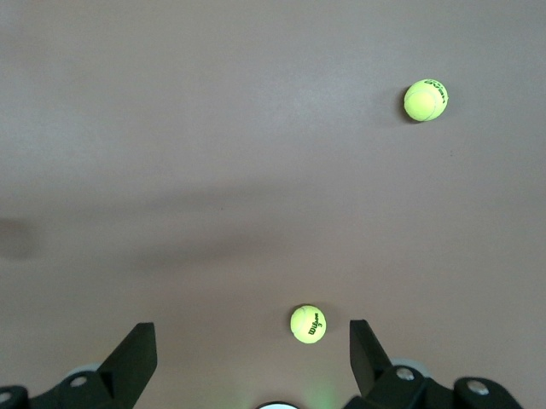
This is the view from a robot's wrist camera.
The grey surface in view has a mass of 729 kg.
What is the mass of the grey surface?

729 kg

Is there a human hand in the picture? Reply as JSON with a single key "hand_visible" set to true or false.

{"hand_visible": false}

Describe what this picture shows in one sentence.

Two yellow-green tennis balls lie on a plain grey surface, with the black fingers of a gripper reaching in from the bottom corners.

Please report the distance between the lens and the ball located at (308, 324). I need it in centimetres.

61 cm

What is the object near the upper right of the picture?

It is a yellow-green tennis ball.

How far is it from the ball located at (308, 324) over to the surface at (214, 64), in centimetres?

50 cm

